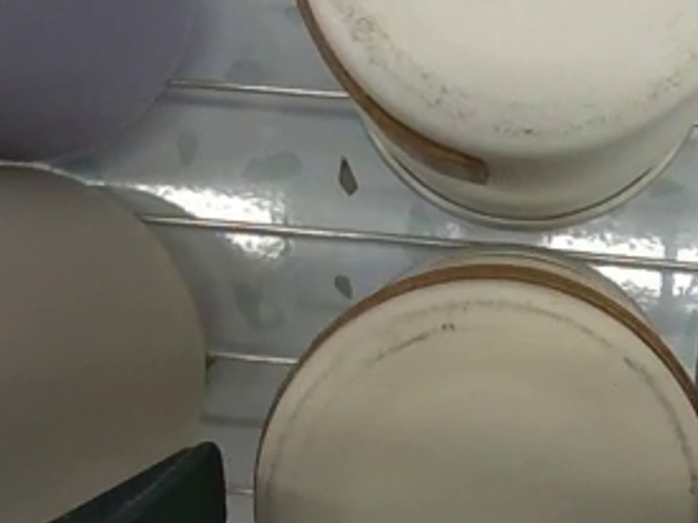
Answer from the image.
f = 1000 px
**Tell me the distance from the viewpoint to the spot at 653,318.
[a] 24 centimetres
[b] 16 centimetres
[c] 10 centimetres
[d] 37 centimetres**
[a] 24 centimetres

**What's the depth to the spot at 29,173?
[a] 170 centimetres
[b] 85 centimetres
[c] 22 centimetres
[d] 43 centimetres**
[c] 22 centimetres

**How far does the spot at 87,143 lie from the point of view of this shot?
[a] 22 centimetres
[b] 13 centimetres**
[a] 22 centimetres

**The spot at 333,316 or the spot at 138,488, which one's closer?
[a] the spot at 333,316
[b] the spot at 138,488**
[b] the spot at 138,488

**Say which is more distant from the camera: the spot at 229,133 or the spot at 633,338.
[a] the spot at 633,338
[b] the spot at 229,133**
[b] the spot at 229,133

